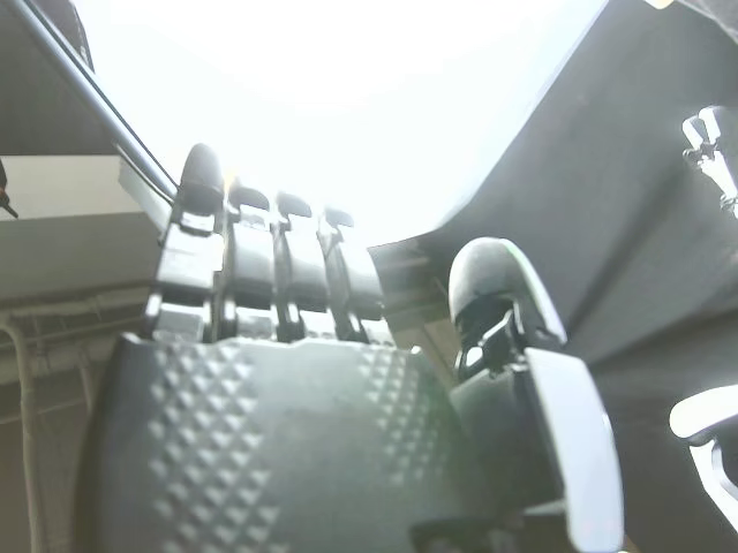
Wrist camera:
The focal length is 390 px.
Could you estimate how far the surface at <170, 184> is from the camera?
42.3 centimeters.
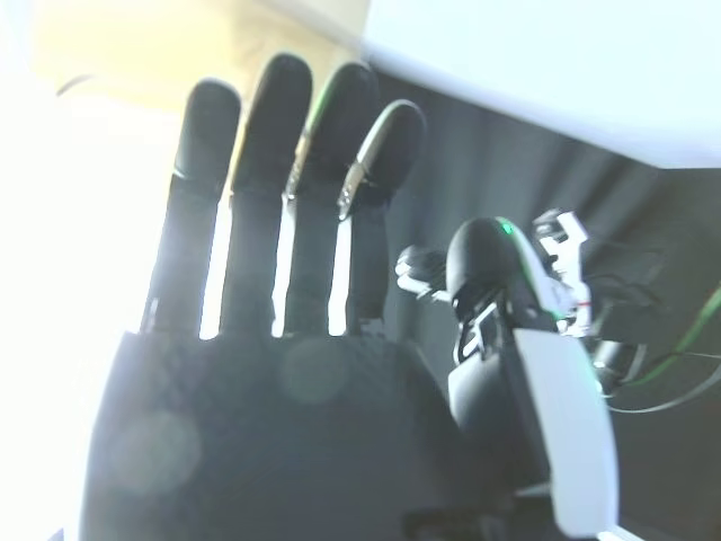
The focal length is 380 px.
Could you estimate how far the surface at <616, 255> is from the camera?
80.6 centimeters.
